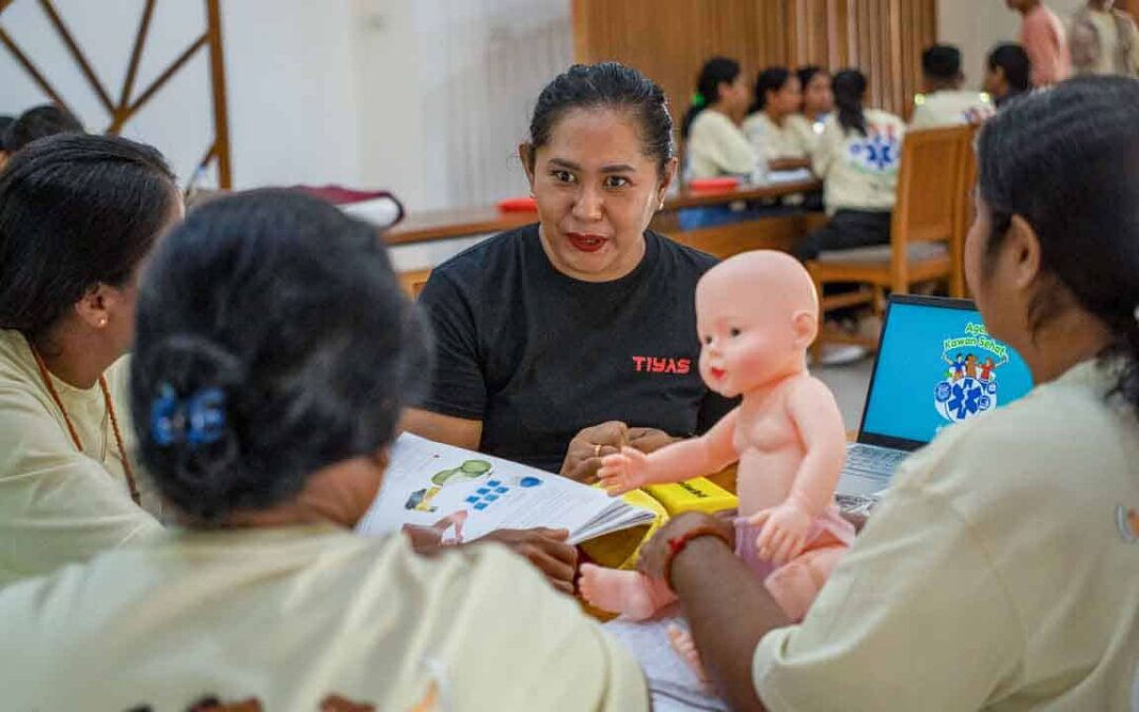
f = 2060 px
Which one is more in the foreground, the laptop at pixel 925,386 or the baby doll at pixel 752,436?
the baby doll
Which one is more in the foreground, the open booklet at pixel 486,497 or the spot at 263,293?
the spot at 263,293
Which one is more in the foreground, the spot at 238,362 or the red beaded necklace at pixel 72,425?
the spot at 238,362
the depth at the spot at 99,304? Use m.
1.99 meters
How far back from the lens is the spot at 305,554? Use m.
1.43 meters
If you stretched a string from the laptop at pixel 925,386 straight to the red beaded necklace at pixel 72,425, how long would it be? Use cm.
93 centimeters
